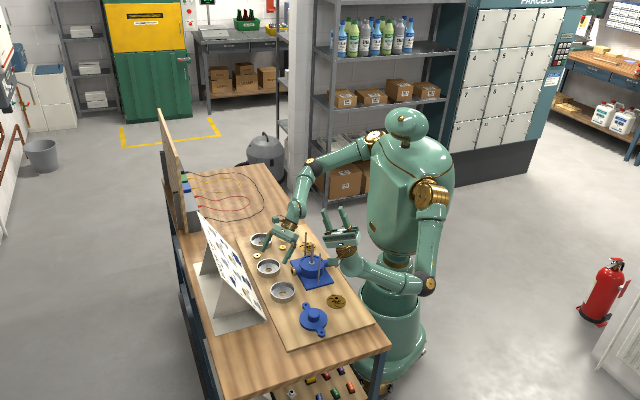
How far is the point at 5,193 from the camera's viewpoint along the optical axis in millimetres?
3627

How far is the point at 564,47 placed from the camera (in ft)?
12.738

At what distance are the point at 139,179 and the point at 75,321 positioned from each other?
1.787 meters

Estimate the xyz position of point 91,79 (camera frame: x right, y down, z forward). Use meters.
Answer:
(-2.732, -1.441, 5.344)

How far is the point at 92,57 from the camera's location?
5.231 m

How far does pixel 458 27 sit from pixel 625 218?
227.4cm

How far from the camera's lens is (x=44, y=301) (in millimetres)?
2789

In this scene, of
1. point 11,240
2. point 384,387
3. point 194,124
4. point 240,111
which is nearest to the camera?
point 384,387

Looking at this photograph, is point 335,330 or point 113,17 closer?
point 335,330

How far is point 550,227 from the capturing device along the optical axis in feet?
12.471

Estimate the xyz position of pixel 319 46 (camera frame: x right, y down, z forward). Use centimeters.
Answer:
(-0.4, -117.3, 341.6)

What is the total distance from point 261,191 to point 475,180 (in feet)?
8.745

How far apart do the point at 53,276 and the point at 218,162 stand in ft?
6.253

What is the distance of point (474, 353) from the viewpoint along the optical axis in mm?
2633

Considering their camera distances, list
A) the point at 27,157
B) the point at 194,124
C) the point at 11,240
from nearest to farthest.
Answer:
the point at 11,240, the point at 27,157, the point at 194,124

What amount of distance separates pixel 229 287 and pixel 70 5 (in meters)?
4.753

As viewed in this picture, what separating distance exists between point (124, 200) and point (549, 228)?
3630mm

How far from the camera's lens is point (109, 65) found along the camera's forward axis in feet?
16.756

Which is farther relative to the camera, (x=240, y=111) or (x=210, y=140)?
(x=240, y=111)

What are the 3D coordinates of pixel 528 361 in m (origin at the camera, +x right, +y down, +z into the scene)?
(1.214, 0.941, 2.603)

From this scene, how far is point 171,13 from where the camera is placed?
4772mm

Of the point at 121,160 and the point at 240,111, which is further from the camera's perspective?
the point at 240,111

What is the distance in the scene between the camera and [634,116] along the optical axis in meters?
5.003
